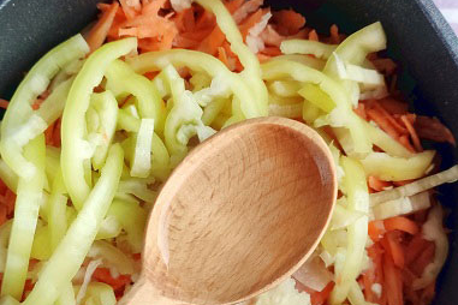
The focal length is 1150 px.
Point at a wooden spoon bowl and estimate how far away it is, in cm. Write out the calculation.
Pixel: (239, 213)
Endpoints: (160, 289), (319, 136)
Apparent span = √((319 − 160)² + (289 − 136)²) = 221 px
Actual span ≈ 8.7 cm
Depth = focal length × actual span / apparent span = 1150 × 8.7 / 221 = 45.3 cm
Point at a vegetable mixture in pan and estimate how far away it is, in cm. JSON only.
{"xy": [116, 177], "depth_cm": 46.2}
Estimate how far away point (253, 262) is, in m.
0.453
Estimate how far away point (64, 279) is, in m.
0.448
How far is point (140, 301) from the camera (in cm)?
43.1
